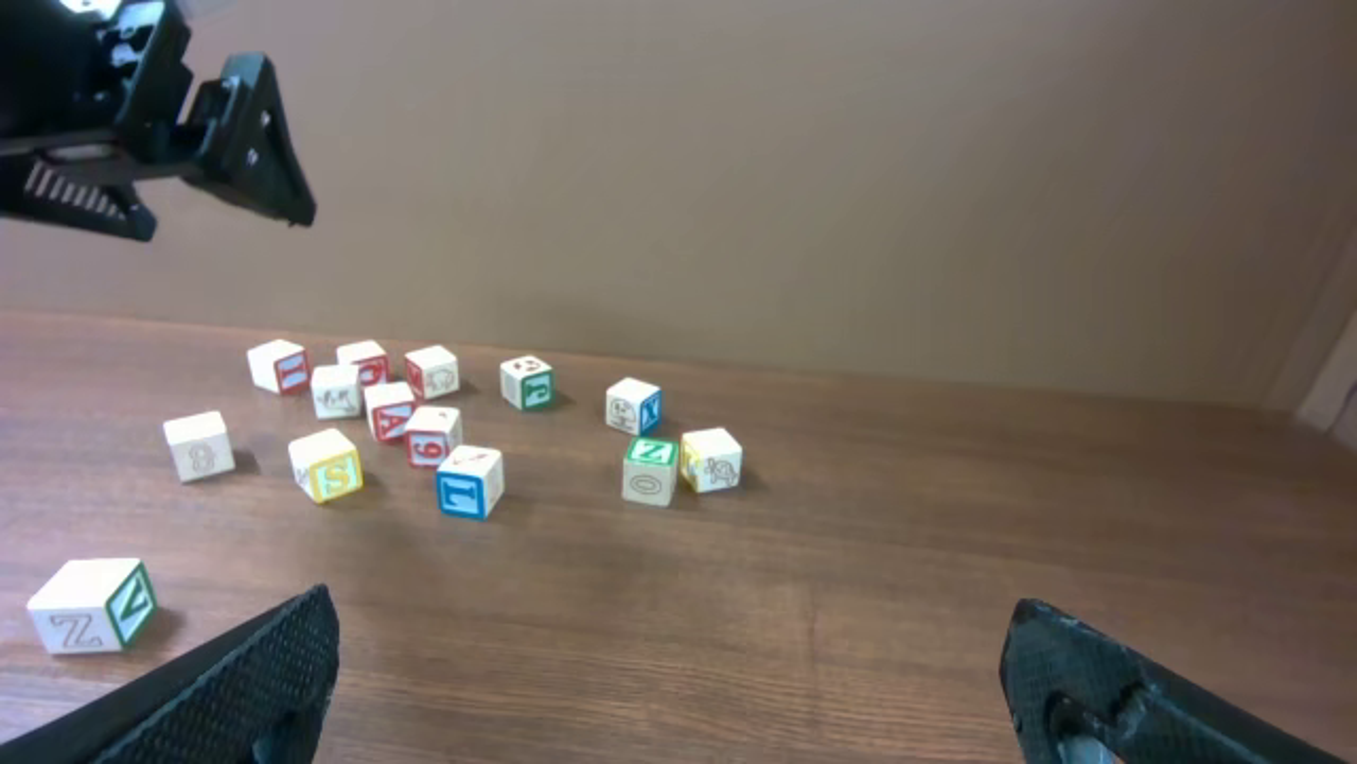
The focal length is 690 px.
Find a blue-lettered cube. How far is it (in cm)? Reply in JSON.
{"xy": [632, 400], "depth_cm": 50.6}
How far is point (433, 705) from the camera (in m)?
0.29
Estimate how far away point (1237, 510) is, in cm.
47.4
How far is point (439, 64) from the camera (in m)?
0.55
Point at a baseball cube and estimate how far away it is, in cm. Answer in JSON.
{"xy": [469, 478], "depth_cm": 40.4}
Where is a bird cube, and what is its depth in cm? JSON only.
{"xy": [92, 608], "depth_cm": 29.5}
